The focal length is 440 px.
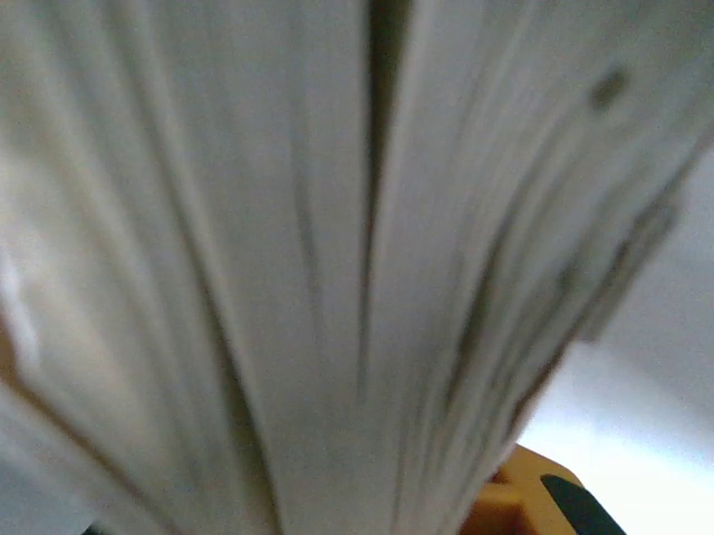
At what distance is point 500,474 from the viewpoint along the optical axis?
0.06 meters

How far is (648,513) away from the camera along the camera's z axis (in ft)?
0.45

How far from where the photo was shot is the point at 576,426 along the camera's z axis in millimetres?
156

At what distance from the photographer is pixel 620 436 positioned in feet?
0.47

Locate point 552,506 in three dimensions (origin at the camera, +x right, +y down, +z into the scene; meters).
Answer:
(0.025, 0.031, 0.057)

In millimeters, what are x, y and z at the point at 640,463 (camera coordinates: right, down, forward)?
(91, 64, 140)

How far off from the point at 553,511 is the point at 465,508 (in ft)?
0.04

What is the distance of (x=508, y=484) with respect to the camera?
61 millimetres

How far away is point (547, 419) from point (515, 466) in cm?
11.4

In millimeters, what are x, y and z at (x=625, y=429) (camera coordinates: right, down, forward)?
(89, 54, 143)

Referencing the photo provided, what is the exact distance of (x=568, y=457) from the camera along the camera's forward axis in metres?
0.16

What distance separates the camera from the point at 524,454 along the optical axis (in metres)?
0.07

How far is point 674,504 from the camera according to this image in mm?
133

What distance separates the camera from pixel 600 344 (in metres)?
0.15
